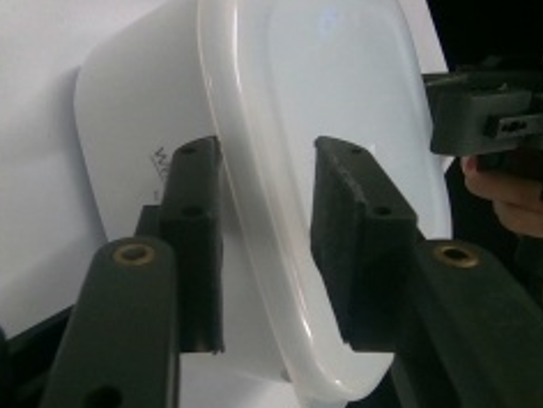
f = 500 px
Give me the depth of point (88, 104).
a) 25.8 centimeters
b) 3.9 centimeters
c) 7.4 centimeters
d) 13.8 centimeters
d) 13.8 centimeters
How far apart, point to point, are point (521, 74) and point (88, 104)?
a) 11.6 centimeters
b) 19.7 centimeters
b) 19.7 centimeters
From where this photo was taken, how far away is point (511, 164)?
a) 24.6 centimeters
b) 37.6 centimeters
a) 24.6 centimeters
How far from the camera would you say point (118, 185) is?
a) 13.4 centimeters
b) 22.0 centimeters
a) 13.4 centimeters
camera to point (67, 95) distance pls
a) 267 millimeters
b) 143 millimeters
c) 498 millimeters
b) 143 millimeters
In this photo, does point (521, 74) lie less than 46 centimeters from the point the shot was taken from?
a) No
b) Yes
b) Yes
